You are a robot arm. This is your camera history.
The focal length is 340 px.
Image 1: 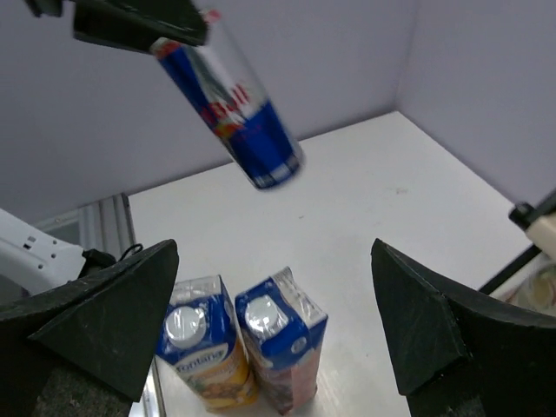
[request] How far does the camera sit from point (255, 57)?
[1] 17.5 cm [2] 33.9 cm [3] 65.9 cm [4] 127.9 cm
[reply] 3
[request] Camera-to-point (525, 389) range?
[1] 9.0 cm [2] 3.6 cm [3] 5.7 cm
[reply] 3
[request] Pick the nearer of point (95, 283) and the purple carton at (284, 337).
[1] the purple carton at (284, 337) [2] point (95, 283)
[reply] 2
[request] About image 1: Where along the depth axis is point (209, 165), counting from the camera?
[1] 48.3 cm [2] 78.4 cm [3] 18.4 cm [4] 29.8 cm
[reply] 2
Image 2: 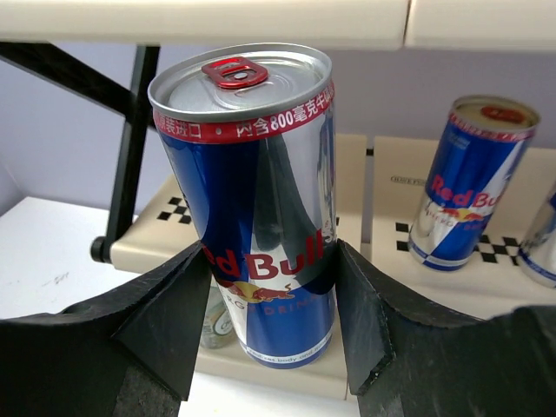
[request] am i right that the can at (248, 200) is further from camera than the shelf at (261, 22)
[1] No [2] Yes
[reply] 1
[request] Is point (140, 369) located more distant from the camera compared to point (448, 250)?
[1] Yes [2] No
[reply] 2
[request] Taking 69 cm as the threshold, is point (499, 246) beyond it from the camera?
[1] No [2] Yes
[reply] 1
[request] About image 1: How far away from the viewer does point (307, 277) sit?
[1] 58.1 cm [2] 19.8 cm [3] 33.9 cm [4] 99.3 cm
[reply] 1
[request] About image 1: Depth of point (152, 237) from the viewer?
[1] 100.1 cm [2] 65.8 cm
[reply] 2
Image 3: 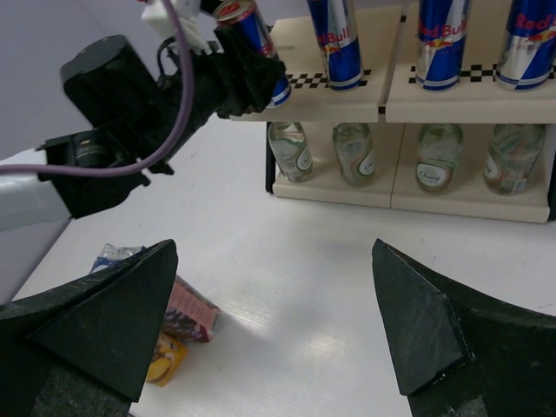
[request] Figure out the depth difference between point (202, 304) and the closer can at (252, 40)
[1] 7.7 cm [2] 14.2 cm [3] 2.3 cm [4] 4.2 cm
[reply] 2
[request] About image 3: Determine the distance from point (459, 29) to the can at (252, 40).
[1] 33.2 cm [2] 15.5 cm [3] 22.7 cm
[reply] 3
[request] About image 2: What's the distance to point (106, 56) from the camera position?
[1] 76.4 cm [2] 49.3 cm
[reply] 2
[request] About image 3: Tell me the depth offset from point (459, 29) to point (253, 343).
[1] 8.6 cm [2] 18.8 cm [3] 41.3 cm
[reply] 2
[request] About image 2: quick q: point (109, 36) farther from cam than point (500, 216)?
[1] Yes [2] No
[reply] 2
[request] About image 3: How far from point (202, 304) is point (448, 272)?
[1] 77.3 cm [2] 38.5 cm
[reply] 2
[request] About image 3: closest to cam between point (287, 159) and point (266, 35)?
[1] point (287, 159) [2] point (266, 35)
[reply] 2
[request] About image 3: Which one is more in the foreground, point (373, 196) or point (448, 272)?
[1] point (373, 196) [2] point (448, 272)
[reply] 2
